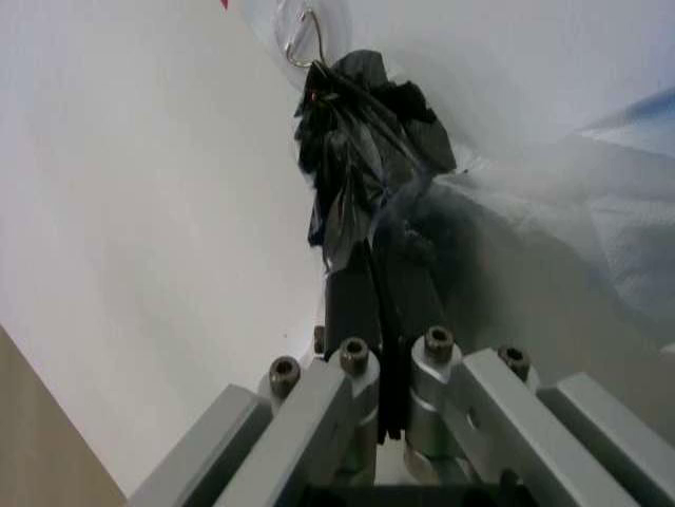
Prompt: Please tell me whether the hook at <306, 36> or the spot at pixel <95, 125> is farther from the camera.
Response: The spot at pixel <95, 125> is the more distant one.

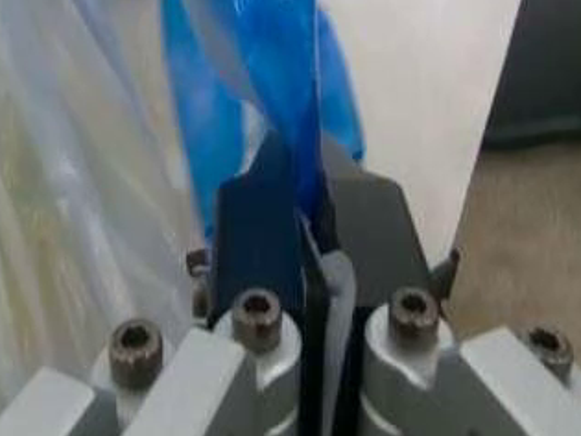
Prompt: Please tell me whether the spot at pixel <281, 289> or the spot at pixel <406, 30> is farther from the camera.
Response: The spot at pixel <406, 30> is the more distant one.

